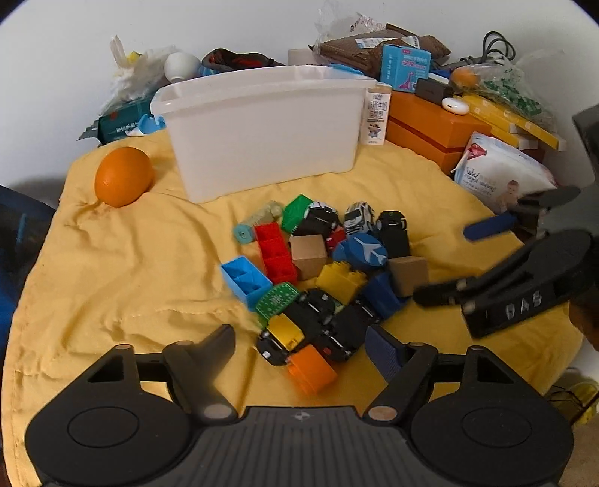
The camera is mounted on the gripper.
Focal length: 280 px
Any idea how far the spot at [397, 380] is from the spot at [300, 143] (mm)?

308 millimetres

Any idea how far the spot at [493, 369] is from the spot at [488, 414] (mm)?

29 millimetres

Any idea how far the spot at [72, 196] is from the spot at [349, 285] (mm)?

450 millimetres

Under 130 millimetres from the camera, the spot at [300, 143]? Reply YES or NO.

NO

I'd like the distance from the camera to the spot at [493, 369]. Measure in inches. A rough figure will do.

3 inches

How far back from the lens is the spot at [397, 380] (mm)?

74 millimetres

